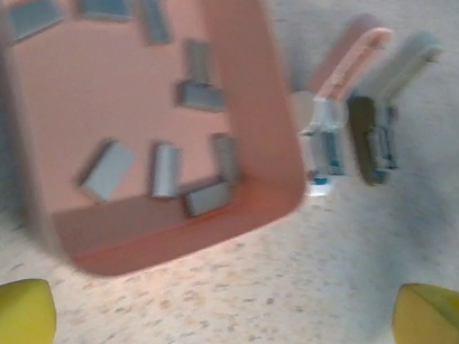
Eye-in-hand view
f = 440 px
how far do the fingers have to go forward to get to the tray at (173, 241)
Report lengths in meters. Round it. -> About 0.08 m.
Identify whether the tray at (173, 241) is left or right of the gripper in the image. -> I'd say left.
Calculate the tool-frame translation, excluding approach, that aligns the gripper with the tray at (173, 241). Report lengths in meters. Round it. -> Move the gripper 0.02 m to the left and 0.05 m down.
